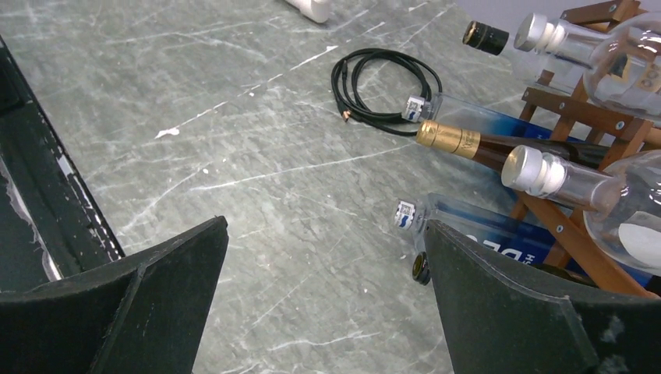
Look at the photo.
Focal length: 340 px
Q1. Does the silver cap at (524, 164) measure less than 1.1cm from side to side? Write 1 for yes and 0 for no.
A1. 0

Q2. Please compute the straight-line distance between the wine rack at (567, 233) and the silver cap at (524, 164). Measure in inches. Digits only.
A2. 4.7

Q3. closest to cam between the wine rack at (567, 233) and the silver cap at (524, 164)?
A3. silver cap

